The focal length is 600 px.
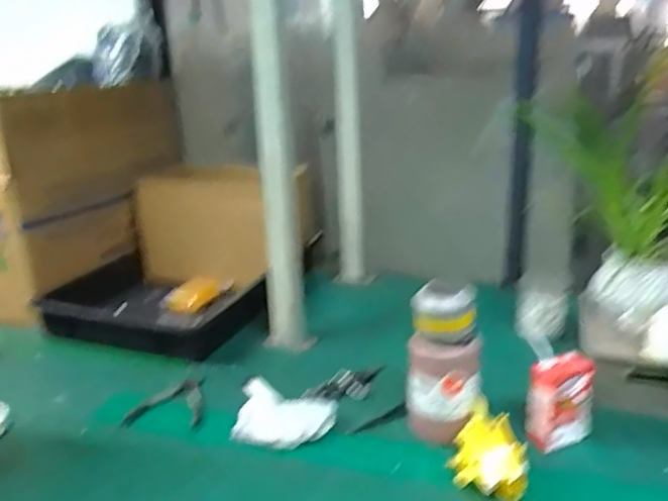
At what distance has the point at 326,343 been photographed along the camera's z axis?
1072mm

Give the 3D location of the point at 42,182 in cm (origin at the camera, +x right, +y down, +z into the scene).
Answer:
(-51.9, -12.1, 107.1)

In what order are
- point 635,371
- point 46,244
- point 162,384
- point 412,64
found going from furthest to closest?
point 412,64 > point 46,244 > point 162,384 > point 635,371

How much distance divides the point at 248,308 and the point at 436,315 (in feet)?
1.462

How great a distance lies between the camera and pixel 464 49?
2057 mm

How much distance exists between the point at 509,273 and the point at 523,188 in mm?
190

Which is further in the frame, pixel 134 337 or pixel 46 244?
pixel 46 244

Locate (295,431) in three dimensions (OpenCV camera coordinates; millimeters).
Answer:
(-51, 236, 783)

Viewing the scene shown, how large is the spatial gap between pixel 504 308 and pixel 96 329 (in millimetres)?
714

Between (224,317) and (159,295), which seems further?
(159,295)

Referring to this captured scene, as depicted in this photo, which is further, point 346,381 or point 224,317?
point 224,317

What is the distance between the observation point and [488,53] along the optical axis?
2083 mm

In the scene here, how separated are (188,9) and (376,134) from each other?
2.850ft

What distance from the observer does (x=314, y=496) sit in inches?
27.82

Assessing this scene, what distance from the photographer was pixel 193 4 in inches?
88.38

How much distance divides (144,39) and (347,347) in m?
0.773

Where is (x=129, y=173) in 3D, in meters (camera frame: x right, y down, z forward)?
(-0.410, -0.155, 1.207)

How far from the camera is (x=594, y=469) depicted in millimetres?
727

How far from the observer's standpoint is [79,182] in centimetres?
112.7

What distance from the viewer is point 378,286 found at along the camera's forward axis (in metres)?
1.273

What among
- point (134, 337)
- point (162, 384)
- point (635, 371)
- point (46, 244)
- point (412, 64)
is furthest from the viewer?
point (412, 64)

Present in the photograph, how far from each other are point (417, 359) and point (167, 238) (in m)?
0.723
